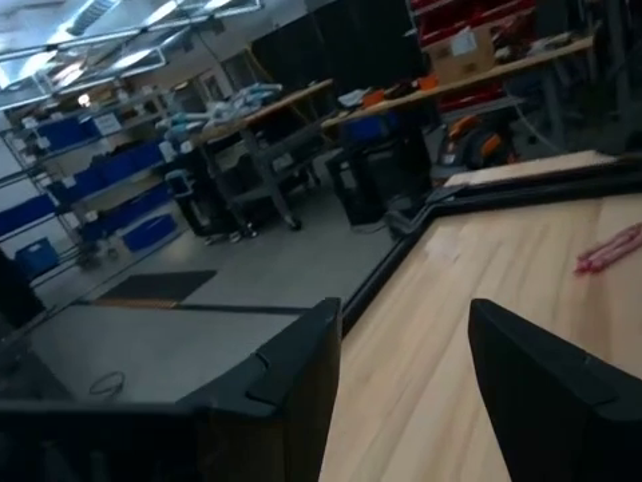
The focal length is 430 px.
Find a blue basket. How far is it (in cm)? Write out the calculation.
Pixel: (151, 232)
Opposite edges: (126, 246), (173, 219)
Size in the image = √((173 - 126)² + (246 - 219)²) = 54 px
Real size ≈ 56.4 cm
Depth = focal length × real size / size in the image = 430 × 56.4 / 54 = 449.1 cm
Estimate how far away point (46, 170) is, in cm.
431.2
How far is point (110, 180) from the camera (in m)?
4.428
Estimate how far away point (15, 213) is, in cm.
406.0
